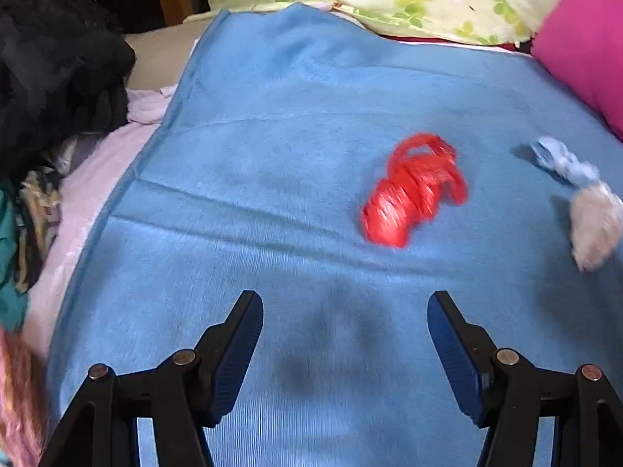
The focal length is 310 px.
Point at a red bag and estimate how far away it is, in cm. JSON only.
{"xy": [403, 199], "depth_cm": 22.0}
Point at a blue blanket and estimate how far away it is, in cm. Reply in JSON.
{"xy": [291, 108], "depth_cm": 37.5}
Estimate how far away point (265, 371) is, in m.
0.181
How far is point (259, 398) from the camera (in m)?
0.169
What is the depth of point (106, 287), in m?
0.217
